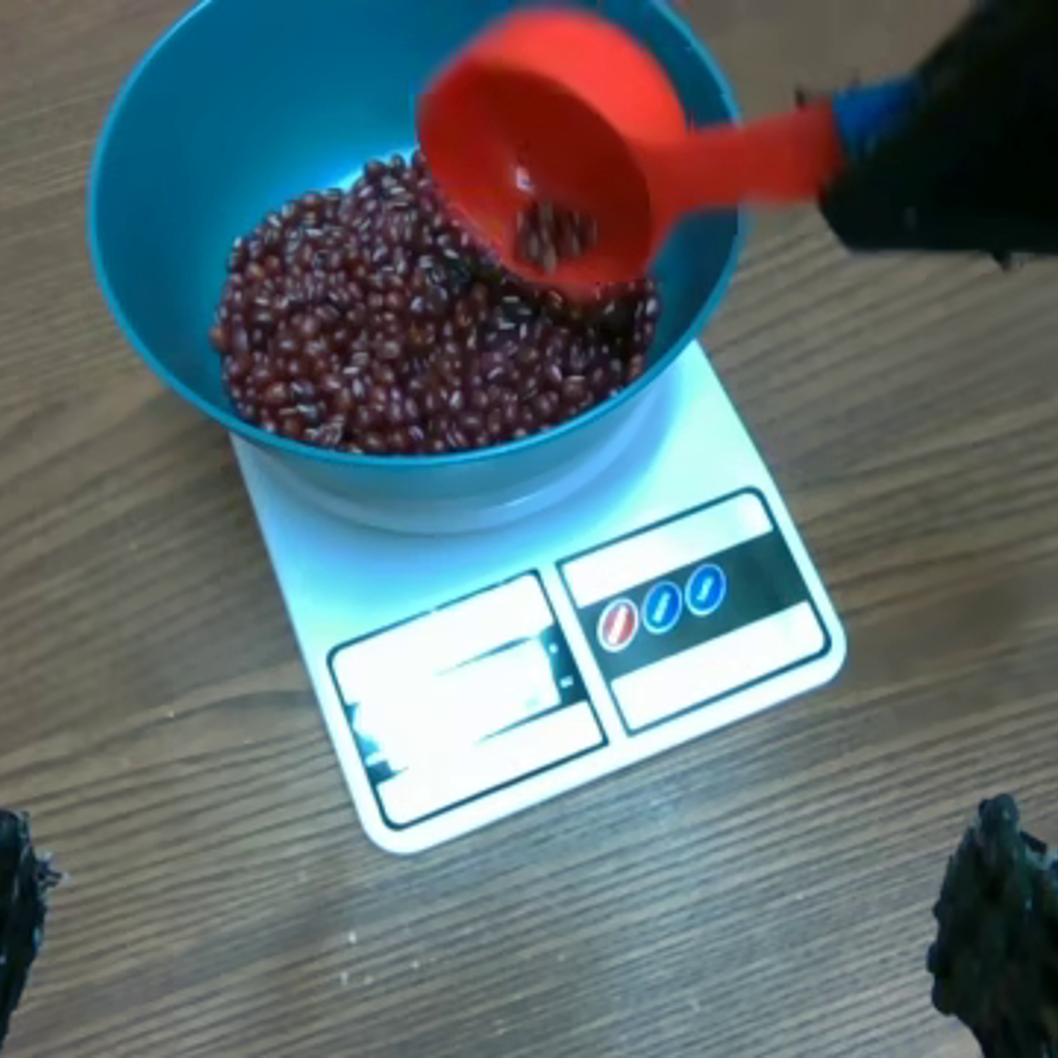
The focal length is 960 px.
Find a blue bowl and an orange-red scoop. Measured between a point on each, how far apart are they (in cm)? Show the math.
Blue bowl: pixel (136, 265), depth ~ 24.9 cm
Orange-red scoop: pixel (548, 148), depth ~ 22.9 cm
Gap in the image plane ~ 10.9 cm
Depth gap = 24.9 - 22.9 = 2.0 cm
Total distance = sqrt(gap in the image plane**2 + depth gap**2) = sqrt(10.9**2 + 2.0**2) = 11.1 cm
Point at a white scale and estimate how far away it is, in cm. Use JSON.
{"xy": [562, 662], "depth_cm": 28.2}
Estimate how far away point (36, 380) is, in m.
0.342
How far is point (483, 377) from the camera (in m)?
0.269
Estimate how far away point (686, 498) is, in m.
0.295
